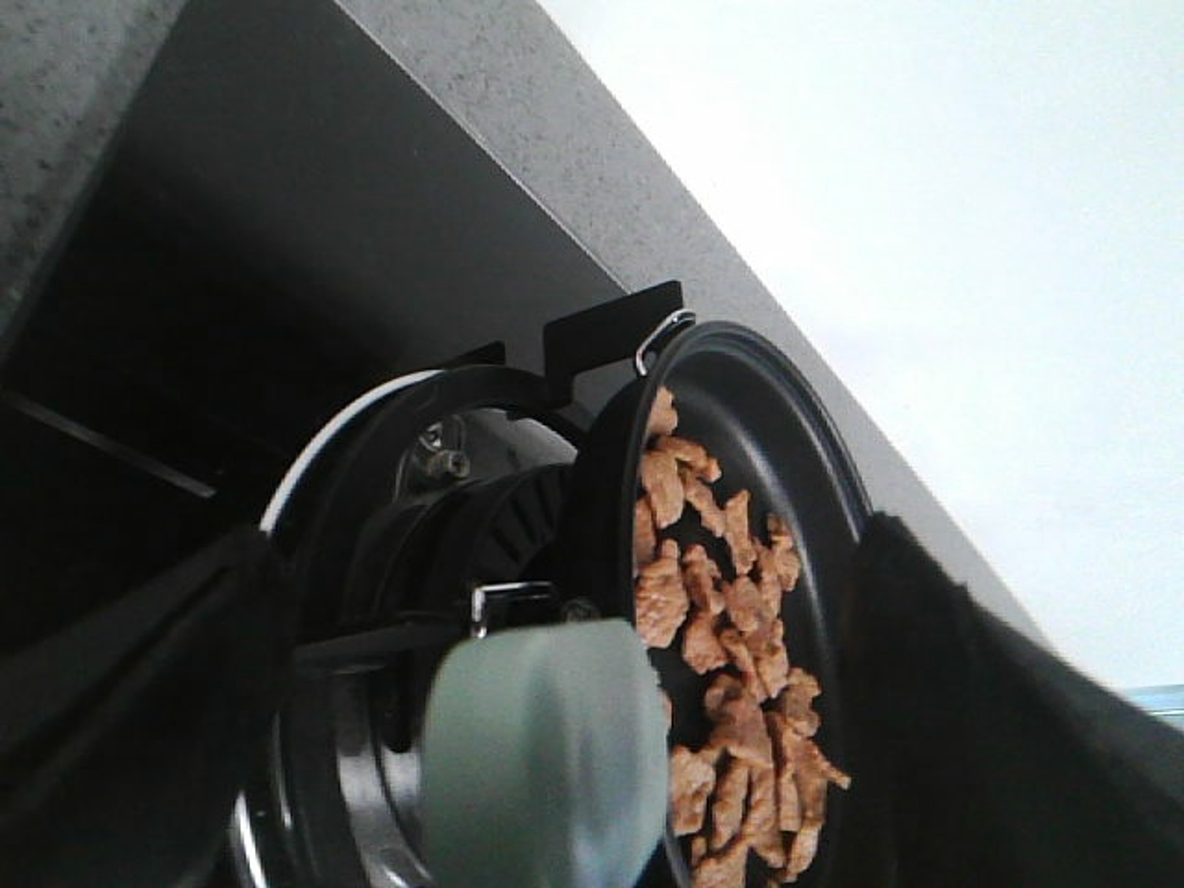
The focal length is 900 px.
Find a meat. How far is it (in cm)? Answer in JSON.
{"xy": [659, 600], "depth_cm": 21.0}
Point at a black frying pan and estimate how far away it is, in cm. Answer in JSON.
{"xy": [746, 402], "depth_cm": 27.0}
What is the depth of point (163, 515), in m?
0.190
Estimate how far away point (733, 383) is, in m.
0.262
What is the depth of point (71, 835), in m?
0.066
